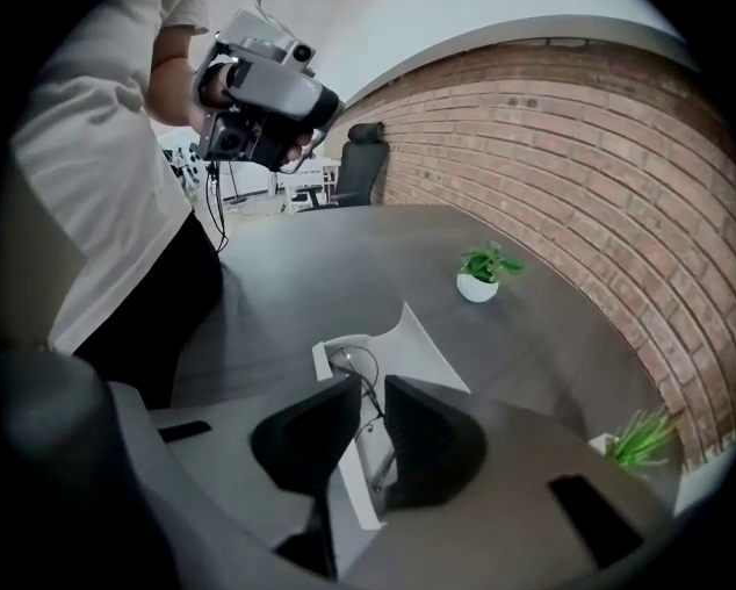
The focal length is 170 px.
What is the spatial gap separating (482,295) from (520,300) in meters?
0.114

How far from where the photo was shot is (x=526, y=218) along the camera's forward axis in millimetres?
399

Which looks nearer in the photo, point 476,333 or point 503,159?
point 476,333

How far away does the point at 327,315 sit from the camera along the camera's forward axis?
0.219 meters

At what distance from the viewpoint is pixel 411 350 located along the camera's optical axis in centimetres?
18.5

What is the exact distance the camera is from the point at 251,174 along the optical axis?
109.31 inches

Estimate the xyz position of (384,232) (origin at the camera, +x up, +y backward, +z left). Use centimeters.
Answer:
(14.8, -40.2, -4.0)

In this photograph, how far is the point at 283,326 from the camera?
201mm

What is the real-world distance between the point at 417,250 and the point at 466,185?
50.4 centimetres

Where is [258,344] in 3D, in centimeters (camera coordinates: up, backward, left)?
(-5.8, -18.1, 12.7)

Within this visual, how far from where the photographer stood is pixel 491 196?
491 millimetres

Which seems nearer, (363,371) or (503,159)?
(363,371)

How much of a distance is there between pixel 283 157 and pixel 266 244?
267mm

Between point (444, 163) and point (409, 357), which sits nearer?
point (409, 357)

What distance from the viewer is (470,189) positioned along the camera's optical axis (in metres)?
0.563

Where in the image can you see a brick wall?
[599, 173]

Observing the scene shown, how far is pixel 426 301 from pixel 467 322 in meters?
0.063

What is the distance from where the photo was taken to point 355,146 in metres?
1.089
